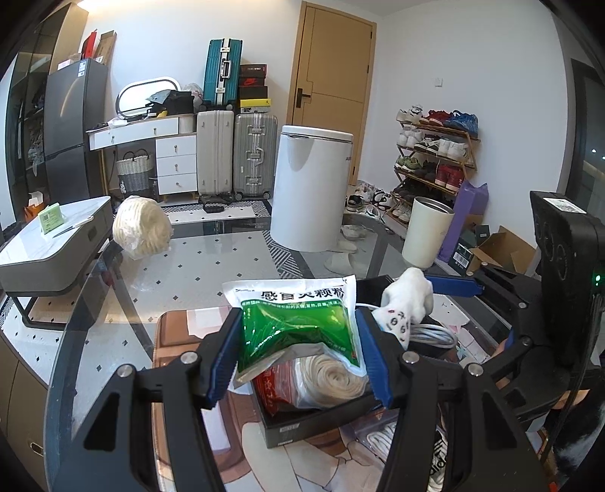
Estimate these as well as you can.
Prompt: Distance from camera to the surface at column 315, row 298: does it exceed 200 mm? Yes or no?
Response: no

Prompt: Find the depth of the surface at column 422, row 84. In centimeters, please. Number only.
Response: 146.4

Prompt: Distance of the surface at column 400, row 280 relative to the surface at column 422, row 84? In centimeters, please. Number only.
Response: 223.0

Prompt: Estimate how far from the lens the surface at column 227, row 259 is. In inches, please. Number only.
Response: 15.1

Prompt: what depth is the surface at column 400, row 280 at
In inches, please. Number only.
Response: 6.8

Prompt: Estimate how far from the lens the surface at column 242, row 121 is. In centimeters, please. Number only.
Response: 155.7

